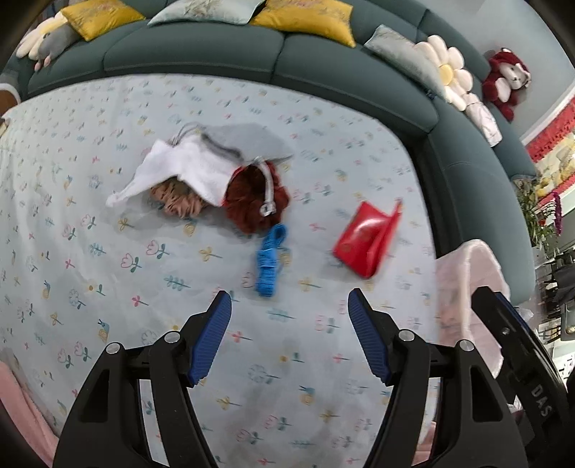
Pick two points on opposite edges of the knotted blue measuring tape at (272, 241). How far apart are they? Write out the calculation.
Real size ≈ 6.6 cm
Opposite edges: (260, 295), (275, 224)
Size in pixels = √((275 − 260)² + (295 − 224)²) = 73 px
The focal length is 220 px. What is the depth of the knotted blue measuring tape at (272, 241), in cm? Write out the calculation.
Depth = focal length × real size ÷ size in pixels = 220 × 6.6 ÷ 73 = 19.9 cm
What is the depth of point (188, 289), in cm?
17.5
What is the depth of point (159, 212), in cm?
19.3
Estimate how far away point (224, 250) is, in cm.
19.8
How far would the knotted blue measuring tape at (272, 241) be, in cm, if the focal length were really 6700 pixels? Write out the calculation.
Depth = focal length × real size ÷ size in pixels = 6700 × 6.6 ÷ 73 = 605.8 cm
